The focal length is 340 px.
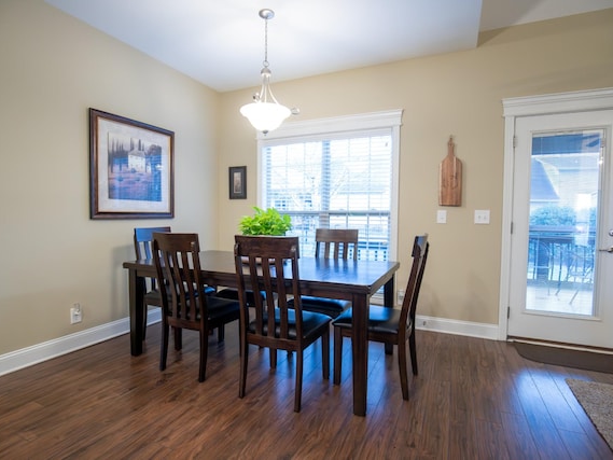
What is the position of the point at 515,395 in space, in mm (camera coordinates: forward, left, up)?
(2170, -1322, -1050)

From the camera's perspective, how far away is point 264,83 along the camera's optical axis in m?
2.64

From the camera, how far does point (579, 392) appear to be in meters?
2.20

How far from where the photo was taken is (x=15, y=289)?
2414 millimetres

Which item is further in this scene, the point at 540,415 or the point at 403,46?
the point at 403,46

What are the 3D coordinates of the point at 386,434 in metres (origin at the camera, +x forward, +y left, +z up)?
(1.77, -0.41, -1.06)

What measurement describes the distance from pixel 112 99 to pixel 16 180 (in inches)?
43.2

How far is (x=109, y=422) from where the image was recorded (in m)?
1.85

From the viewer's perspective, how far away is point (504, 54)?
3081mm

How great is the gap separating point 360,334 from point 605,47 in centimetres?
310

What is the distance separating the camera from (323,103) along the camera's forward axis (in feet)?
12.6

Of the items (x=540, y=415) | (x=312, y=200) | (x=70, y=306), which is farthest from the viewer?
(x=312, y=200)

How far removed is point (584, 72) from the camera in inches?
113

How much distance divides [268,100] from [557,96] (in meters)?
2.95

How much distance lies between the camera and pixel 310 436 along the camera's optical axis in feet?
5.75

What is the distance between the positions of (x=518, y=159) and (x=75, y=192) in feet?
12.5

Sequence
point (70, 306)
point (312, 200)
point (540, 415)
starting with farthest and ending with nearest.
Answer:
point (312, 200), point (70, 306), point (540, 415)

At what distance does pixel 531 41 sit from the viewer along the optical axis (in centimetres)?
300

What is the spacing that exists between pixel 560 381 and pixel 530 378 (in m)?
0.18

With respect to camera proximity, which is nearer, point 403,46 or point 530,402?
point 530,402

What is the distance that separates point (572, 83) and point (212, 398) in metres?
3.71

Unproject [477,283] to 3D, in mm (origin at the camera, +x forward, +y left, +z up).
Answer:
(3248, -1623, -511)
